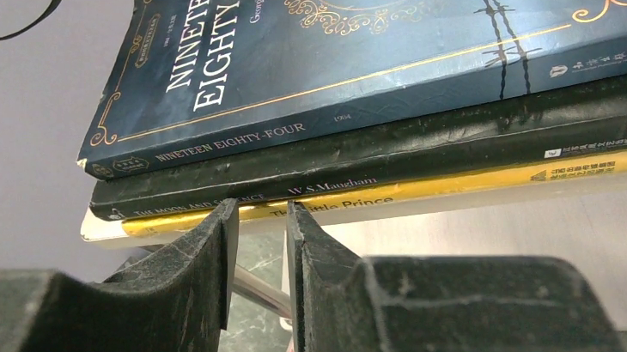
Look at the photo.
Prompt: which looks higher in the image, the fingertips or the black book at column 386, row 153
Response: the black book at column 386, row 153

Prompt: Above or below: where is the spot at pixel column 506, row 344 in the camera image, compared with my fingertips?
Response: below

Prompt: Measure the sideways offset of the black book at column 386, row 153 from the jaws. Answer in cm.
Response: 4.1 centimetres to the right

